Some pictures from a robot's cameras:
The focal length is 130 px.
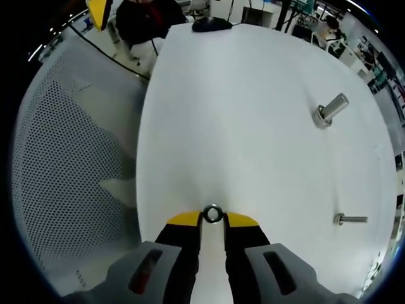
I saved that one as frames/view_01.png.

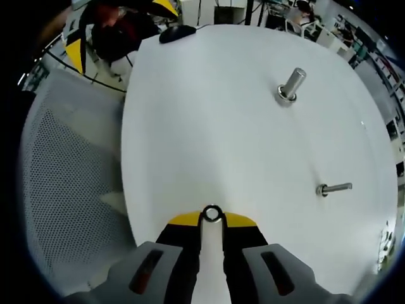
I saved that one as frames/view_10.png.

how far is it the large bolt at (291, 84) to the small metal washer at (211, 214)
roughly 19.3 centimeters

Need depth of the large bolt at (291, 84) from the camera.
roughly 14.1 centimeters

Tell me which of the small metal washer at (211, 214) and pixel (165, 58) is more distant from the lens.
pixel (165, 58)

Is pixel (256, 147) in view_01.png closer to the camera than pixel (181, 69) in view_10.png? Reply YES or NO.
YES

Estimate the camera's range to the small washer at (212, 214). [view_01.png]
roughly 12.1 centimeters

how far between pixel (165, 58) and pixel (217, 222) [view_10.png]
roughly 31.1 centimeters

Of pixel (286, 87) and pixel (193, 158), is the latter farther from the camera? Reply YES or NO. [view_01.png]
NO

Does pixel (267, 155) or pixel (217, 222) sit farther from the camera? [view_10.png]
pixel (267, 155)

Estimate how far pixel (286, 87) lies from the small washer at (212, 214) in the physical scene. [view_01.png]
roughly 21.0 centimeters

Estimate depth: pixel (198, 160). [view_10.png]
roughly 15.5 centimeters

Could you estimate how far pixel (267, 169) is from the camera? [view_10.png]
roughly 14.9 centimeters

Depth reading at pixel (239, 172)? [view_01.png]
roughly 13.2 centimeters

